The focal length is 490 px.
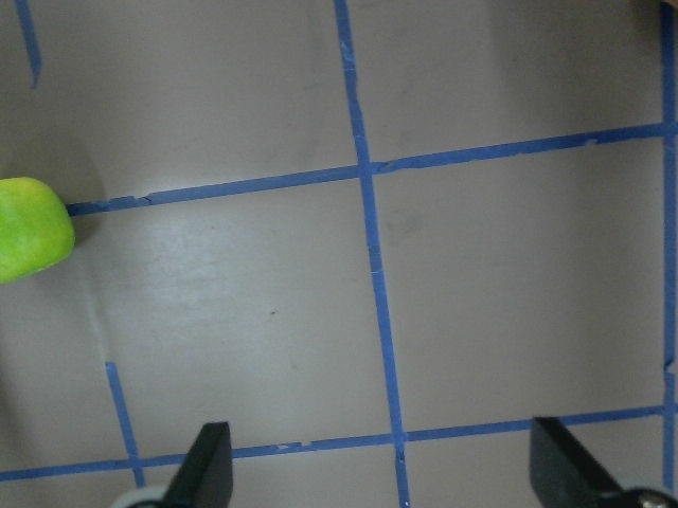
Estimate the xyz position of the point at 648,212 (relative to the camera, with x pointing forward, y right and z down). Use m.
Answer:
(0.392, 0.245, -0.033)

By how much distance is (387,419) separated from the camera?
44.1 centimetres

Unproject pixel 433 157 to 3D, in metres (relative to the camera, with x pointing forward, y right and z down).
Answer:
(0.388, 0.073, -0.076)

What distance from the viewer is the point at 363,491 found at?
458mm

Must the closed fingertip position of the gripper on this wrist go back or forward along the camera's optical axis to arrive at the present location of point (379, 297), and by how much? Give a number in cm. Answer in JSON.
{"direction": "forward", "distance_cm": 25.5}

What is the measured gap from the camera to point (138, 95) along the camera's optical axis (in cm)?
38.6

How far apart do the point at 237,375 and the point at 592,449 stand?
0.324 metres

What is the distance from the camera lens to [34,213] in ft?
1.166

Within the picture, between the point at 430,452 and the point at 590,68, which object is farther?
the point at 430,452

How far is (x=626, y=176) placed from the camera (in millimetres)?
386

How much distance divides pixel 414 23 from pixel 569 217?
0.635ft

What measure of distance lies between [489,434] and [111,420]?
0.343 metres

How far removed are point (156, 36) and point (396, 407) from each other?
0.364 m

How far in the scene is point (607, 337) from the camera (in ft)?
1.367

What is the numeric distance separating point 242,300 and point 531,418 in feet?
0.901

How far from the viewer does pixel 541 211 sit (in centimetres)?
39.4

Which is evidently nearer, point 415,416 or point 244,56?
point 244,56

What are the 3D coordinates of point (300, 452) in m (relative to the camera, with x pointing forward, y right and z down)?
(0.451, -0.037, 0.182)

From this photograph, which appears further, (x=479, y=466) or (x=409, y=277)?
(x=479, y=466)

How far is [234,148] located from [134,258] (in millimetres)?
128

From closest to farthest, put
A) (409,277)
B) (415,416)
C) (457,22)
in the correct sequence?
(457,22) < (409,277) < (415,416)

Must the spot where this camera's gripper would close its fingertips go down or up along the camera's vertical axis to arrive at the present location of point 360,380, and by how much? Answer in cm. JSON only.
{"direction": "down", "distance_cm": 5.4}

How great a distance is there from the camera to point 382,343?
0.425 meters

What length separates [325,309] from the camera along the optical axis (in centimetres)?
41.9

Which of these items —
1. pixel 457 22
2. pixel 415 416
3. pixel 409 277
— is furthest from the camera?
pixel 415 416

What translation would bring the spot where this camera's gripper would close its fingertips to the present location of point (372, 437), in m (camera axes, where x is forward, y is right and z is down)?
(0.285, 0.016, 0.108)

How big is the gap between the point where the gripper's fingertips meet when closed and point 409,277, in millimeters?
257
